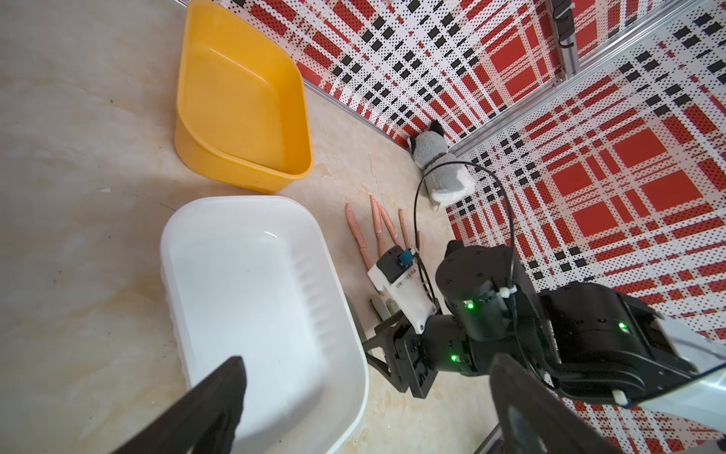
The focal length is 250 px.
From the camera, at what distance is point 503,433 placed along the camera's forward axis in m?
0.086

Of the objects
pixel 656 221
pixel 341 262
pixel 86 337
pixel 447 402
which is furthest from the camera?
pixel 656 221

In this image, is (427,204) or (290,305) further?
(427,204)

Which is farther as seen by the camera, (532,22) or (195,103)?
(532,22)

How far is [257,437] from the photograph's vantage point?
0.249m

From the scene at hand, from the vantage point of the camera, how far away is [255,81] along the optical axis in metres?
0.430

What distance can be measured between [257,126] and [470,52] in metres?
0.546

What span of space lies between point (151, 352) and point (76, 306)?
0.063 m

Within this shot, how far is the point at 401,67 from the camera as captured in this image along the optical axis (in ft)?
2.070

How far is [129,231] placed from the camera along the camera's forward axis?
23.9 centimetres

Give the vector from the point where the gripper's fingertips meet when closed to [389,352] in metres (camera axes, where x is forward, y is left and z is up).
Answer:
(0.195, -0.026, -0.086)

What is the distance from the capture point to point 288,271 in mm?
341

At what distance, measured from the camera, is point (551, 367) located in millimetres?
205

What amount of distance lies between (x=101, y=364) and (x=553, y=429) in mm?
289

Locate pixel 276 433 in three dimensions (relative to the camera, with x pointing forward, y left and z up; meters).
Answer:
(0.261, 0.093, -0.200)

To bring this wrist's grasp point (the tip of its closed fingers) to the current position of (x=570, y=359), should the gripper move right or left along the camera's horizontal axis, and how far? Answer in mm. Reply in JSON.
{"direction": "right", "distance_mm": 167}

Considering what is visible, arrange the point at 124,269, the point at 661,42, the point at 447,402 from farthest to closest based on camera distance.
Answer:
the point at 661,42 > the point at 447,402 > the point at 124,269

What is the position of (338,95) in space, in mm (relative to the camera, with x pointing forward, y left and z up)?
(666, 72, 316)

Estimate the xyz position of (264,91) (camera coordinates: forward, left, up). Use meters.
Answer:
(0.439, 0.175, 0.214)

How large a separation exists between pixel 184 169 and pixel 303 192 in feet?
0.545

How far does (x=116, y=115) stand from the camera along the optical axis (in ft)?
0.880

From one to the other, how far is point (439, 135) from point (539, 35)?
309 mm

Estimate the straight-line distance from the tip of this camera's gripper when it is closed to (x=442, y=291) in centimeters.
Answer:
15.1

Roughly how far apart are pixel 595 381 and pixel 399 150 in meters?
0.662

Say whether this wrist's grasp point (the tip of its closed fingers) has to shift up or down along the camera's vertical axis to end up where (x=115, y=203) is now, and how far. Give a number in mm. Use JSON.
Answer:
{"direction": "up", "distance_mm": 69}

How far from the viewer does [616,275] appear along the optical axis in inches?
24.01
